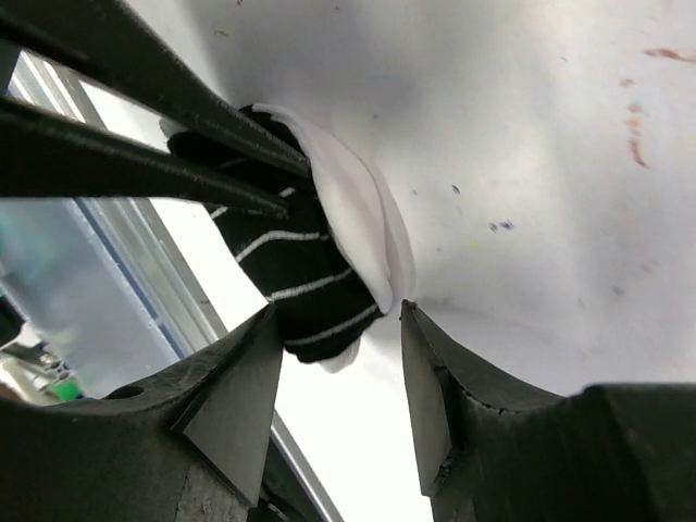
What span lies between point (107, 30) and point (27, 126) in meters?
0.021

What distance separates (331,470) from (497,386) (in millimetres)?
231

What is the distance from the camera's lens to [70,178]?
7.6cm

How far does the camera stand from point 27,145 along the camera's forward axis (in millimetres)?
69

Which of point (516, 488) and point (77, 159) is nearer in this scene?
point (516, 488)

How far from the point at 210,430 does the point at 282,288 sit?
0.059 m

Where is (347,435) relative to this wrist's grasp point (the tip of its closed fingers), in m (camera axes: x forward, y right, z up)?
(0.086, 0.000, -0.079)

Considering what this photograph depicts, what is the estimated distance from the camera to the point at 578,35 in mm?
86

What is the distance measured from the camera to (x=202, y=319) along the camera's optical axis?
0.858ft

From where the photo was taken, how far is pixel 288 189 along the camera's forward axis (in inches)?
4.86

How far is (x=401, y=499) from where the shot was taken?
0.237m

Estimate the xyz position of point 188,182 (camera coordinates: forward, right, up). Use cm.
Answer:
(9.5, -3.7, 1.7)

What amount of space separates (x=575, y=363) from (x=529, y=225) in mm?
47

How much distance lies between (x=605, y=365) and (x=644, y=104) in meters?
0.073

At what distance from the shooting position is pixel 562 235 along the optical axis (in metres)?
0.109

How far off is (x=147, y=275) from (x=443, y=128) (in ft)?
0.757

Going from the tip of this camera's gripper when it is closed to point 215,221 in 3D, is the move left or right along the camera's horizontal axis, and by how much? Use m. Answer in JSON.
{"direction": "left", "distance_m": 0.041}

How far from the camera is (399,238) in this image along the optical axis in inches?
5.54

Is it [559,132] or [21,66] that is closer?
[559,132]

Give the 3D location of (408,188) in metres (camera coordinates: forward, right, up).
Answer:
(0.129, 0.016, 0.021)

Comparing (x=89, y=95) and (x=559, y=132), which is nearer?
(x=559, y=132)

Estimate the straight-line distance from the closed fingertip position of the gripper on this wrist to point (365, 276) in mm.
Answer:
19

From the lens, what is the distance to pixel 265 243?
130 mm

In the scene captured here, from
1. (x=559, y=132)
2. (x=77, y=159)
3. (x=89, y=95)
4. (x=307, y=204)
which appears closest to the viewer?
(x=77, y=159)

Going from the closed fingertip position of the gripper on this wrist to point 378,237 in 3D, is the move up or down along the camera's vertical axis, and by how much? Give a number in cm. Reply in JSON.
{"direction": "up", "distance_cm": 2.5}

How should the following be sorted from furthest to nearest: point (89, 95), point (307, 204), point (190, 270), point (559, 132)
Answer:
point (190, 270), point (89, 95), point (307, 204), point (559, 132)

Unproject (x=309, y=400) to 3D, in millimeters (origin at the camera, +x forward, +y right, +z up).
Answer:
(239, -27, -80)
